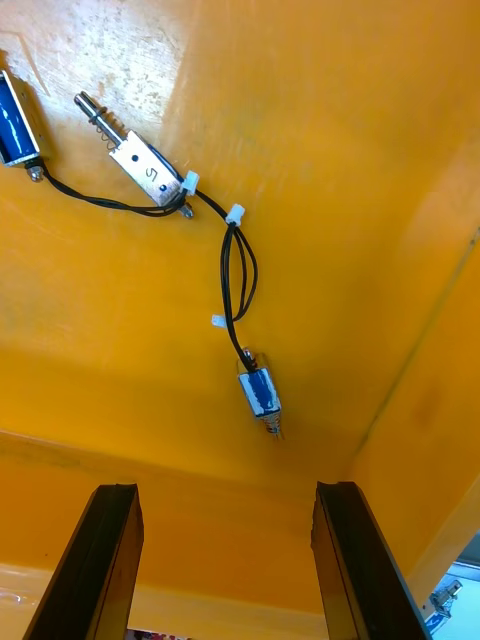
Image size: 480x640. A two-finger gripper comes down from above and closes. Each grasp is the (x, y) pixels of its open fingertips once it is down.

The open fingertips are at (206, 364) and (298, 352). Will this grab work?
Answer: Yes

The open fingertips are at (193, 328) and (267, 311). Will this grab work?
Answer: Yes

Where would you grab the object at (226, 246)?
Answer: [[205, 335], [261, 323]]

